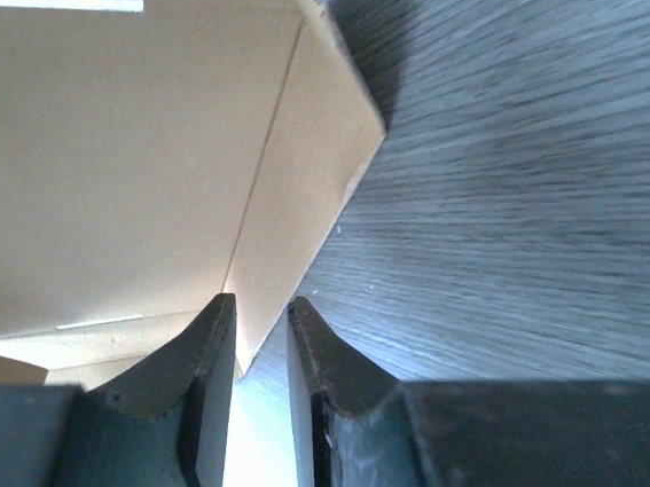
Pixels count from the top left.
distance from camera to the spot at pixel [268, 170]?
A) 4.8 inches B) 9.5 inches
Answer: B)
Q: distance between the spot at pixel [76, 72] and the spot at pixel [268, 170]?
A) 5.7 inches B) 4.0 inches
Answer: B)
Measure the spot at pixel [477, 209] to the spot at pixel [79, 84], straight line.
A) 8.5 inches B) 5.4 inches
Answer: B)
